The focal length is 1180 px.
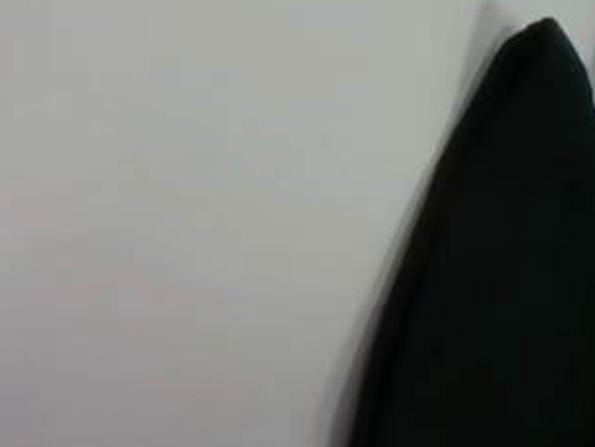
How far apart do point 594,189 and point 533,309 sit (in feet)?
0.135

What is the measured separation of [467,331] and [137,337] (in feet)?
0.253

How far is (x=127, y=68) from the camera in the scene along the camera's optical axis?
0.605 feet

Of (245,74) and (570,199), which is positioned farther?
(570,199)

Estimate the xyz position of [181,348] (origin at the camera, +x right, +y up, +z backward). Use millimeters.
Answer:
(-17, -19, -179)

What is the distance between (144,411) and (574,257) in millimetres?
123

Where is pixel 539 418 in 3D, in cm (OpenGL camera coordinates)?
(4.8, -3.9, -23.6)

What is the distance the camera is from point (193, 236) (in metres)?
0.186

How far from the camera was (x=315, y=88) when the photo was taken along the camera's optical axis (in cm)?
21.5

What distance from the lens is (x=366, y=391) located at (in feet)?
0.673

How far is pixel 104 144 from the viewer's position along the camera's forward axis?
0.178 meters

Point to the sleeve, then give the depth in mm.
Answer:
[496,343], 232 mm

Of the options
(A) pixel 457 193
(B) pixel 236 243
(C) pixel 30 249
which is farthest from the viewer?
(A) pixel 457 193

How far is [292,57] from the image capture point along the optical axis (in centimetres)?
21.3

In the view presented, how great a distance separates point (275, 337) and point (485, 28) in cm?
10.4

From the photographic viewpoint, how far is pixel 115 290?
6.80 inches

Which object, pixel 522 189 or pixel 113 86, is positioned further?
pixel 522 189

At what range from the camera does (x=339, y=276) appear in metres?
0.208
